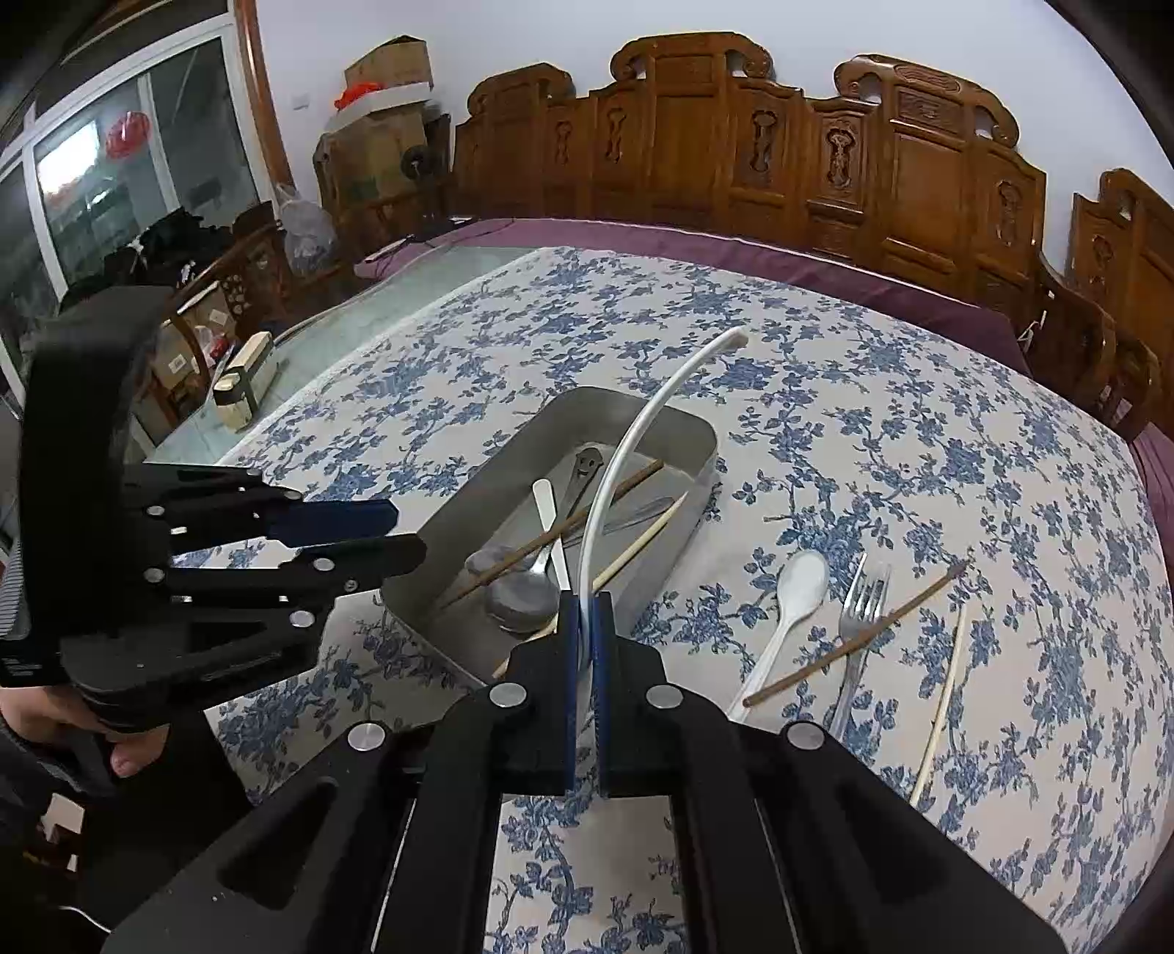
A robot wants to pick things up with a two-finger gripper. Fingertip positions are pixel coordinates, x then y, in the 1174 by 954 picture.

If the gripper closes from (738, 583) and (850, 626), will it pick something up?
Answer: Yes

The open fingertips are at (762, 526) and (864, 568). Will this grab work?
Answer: No

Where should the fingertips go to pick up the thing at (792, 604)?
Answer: [[759, 583], [837, 610]]

